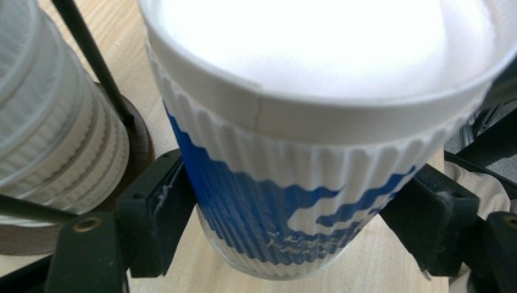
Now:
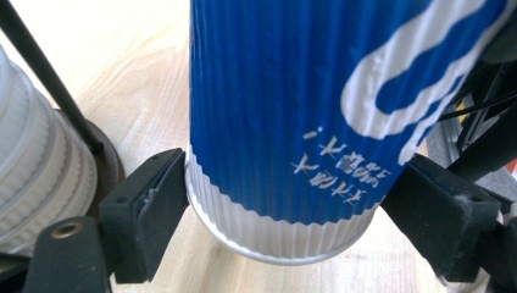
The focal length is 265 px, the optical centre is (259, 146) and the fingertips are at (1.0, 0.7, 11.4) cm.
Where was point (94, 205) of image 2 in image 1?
[125, 177]
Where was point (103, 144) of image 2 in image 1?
[133, 116]
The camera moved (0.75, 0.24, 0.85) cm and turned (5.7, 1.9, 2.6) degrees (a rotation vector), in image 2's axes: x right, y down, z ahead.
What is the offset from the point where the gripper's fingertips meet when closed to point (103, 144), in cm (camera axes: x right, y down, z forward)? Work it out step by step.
Match in image 1: (133, 116)
Lens distortion: small
With the camera's turn undone = (133, 116) rotated by (-5.7, -1.9, -2.6) degrees = (122, 148)
Shift in x = 122 − 103 = 19 px
Pixels from centre = 122 − 259 = -137 px
Depth = (focal length × move right − pixels from centre × move ahead) / shift = (265 × 0.75 − (-137) × 0.85) / 19 = (198.75 − (-116.45)) / 19 = 315.2 / 19 = 16.6 cm
Right of the camera = (x − centre x) × depth / focal length = (103 − 259) × 16.6 / 265 = -9.8 cm
Down from the camera = (y − centre y) × depth / focal length = (144 − 146) × 16.6 / 265 = -0.1 cm
From the fingertips = (right, down, depth) − fingertips = (-9.8, -0.1, 16.6) − (1.0, 0.7, 11.4) = (-10.8, -0.8, 5.2) cm
Is that point where the fingertips would close? no
